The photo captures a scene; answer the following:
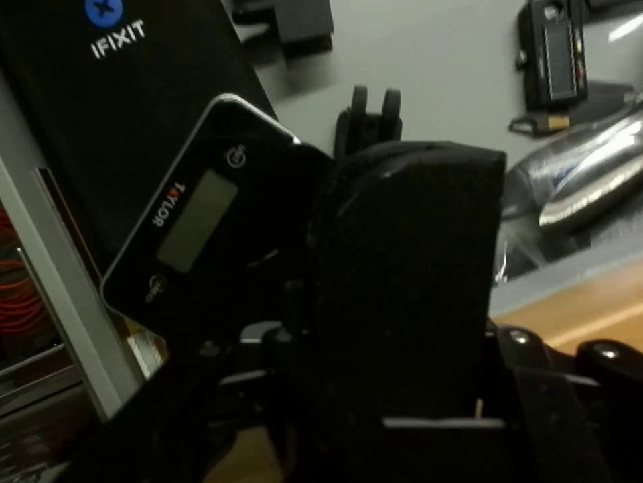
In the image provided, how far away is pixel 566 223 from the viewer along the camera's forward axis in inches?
10.82

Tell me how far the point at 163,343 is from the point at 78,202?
10.5 centimetres

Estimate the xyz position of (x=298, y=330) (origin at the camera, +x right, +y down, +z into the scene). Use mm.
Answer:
(-6, 24, 131)

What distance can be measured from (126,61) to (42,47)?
0.049 m

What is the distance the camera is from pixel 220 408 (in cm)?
11.3

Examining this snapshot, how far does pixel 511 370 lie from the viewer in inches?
4.25

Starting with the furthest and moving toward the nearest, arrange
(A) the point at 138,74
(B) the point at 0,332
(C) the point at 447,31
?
(B) the point at 0,332, (C) the point at 447,31, (A) the point at 138,74

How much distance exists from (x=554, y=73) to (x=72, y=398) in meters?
0.443

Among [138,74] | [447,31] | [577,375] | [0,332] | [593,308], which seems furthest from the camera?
[0,332]

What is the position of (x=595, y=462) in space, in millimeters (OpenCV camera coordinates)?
(42, 34, 79)

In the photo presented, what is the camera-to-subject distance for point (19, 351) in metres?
1.111

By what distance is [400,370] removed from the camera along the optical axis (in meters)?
0.130

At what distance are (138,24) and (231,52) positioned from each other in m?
0.055

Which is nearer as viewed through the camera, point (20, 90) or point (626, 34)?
point (20, 90)

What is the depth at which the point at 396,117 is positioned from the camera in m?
0.301

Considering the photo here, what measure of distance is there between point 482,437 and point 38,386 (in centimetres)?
47.0

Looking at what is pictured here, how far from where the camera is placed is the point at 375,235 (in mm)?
120

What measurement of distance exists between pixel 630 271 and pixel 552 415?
0.146 meters

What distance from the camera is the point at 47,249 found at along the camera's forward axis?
0.273 metres

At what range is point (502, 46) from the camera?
31.4 cm

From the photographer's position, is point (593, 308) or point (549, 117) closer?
point (593, 308)

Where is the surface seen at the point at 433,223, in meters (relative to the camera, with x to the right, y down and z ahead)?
(0.027, -0.004, 0.121)

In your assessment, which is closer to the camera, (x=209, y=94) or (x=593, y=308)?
(x=593, y=308)
